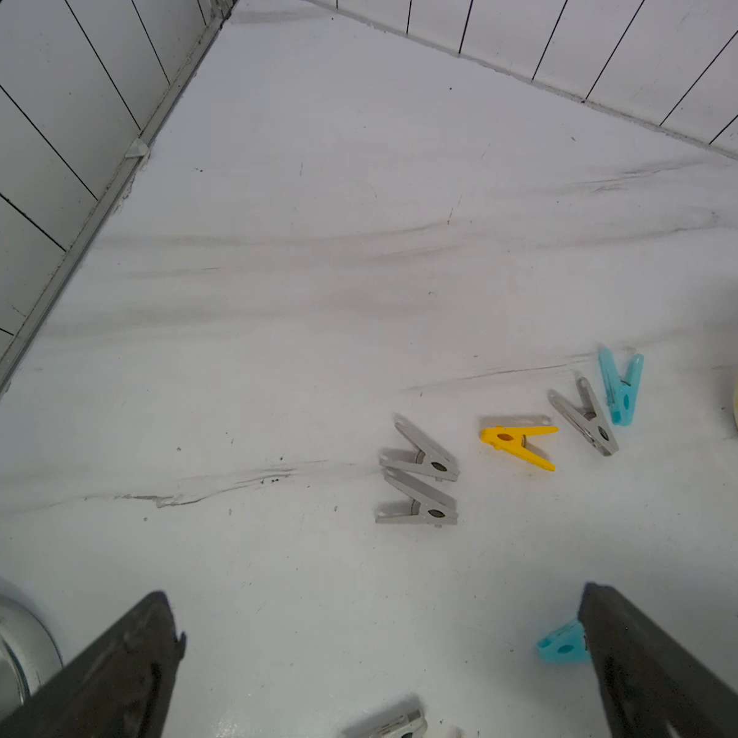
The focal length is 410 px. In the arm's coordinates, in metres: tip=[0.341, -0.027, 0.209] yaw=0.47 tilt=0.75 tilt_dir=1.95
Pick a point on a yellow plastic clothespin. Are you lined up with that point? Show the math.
Yellow plastic clothespin: pixel (506, 439)
Spot straight below the gripper: (341, 533)
Offset right in the picture ≈ 0.119 m
Offset up in the picture ≈ 0.060 m
Picture right, in the arm's axes = (cos(yaw), sin(yaw)) = (cos(0.47), sin(0.47)) = (0.892, 0.453)
Picture up, in the arm's axes = (-sin(yaw), cos(yaw)) = (-0.453, 0.892)
Move = offset right × picture right + offset up × picture up = 0.119 × (0.892, 0.453) + 0.060 × (-0.453, 0.892) = (0.079, 0.107) m
Target = tip + move = (0.341, -0.027) + (0.079, 0.107) = (0.420, 0.080) m
Distance to move = √(0.079² + 0.107²) = 0.133 m
Lined up (within 0.02 m)? 0.133 ≥ 0.02, so no
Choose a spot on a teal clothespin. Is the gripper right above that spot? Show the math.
Teal clothespin: pixel (621, 388)
Spot straight below the gripper: (341, 533)
Offset right in the picture ≈ 0.209 m
Offset up in the picture ≈ 0.096 m
Picture right, in the arm's axes = (cos(yaw), sin(yaw)) = (cos(0.47), sin(0.47)) = (0.892, 0.453)
Picture up, in the arm's axes = (-sin(yaw), cos(yaw)) = (-0.453, 0.892)
Move = offset right × picture right + offset up × picture up = 0.209 × (0.892, 0.453) + 0.096 × (-0.453, 0.892) = (0.143, 0.180) m
Target = tip + move = (0.341, -0.027) + (0.143, 0.180) = (0.484, 0.153) m
Distance to move = √(0.143² + 0.180²) = 0.230 m
Lined up (within 0.02 m)? 0.230 ≥ 0.02, so no
